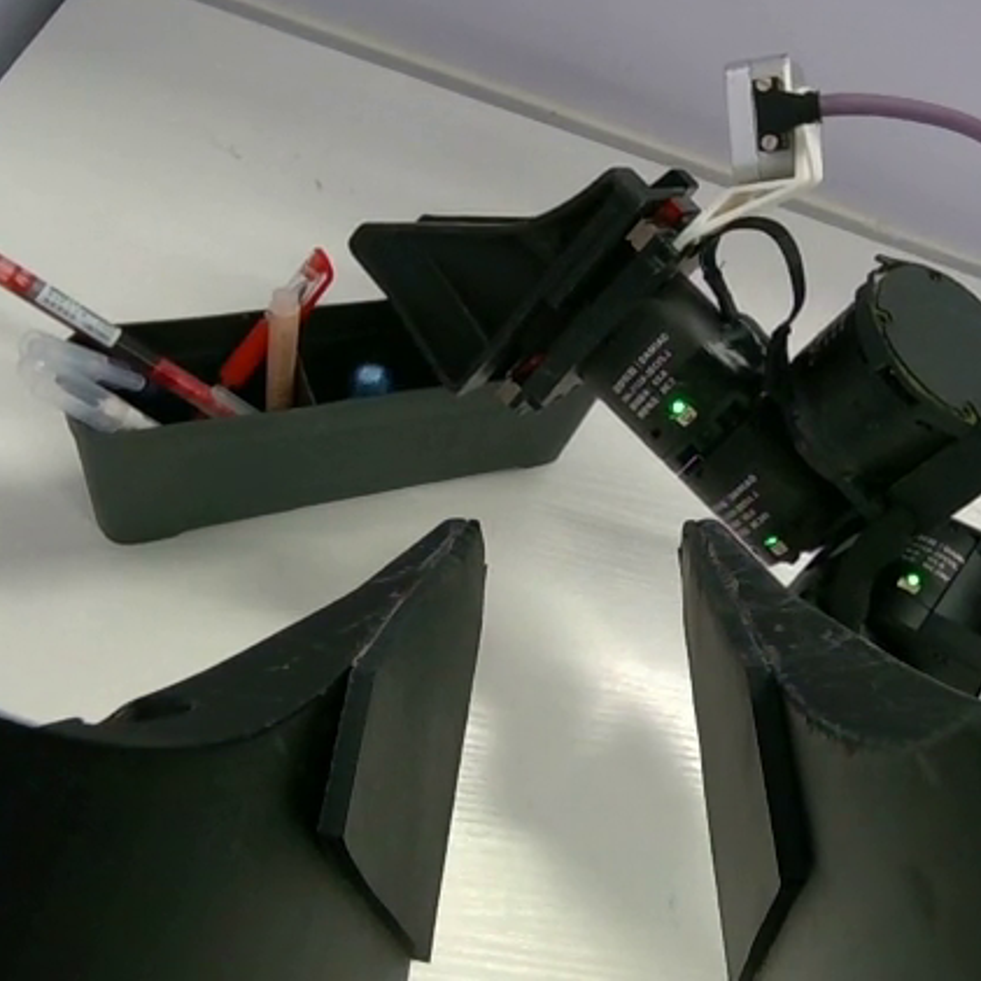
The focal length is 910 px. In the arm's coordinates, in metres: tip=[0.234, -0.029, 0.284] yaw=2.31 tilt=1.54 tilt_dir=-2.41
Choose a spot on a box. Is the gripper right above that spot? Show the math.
Box: pixel (175, 478)
Going straight down, the gripper lands at: (363, 875)
Offset right in the image ≈ -0.103 m
Offset up in the image ≈ 0.129 m
Image right, in the arm's axes = (cos(yaw), sin(yaw)) = (cos(2.31), sin(2.31)) = (-0.674, 0.739)
Image up, in the arm's axes = (-sin(yaw), cos(yaw)) = (-0.739, -0.674)
Move = offset right * image right + offset up * image up = -0.103 * (-0.674, 0.739) + 0.129 * (-0.739, -0.674) = (-0.026, -0.163) m
Goal = tip + move = (0.234, -0.029) + (-0.026, -0.163) = (0.208, -0.192) m
Distance to move = sqrt((-0.026)^2 + (-0.163)^2) = 0.165 m
Lined up (within 0.02 m)? 0.165 >= 0.02, so no
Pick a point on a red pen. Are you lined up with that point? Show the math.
Red pen: pixel (315, 276)
Going straight down, the gripper lands at: (363, 875)
Offset right in the image ≈ -0.066 m
Offset up in the image ≈ 0.194 m
Image right, in the arm's axes = (cos(yaw), sin(yaw)) = (cos(2.31), sin(2.31)) = (-0.674, 0.739)
Image up, in the arm's axes = (-sin(yaw), cos(yaw)) = (-0.739, -0.674)
Move = offset right * image right + offset up * image up = -0.066 * (-0.674, 0.739) + 0.194 * (-0.739, -0.674) = (-0.099, -0.180) m
Goal = tip + move = (0.234, -0.029) + (-0.099, -0.180) = (0.135, -0.209) m
Distance to move = sqrt((-0.099)^2 + (-0.180)^2) = 0.205 m
Lined up (within 0.02 m)? 0.205 >= 0.02, so no
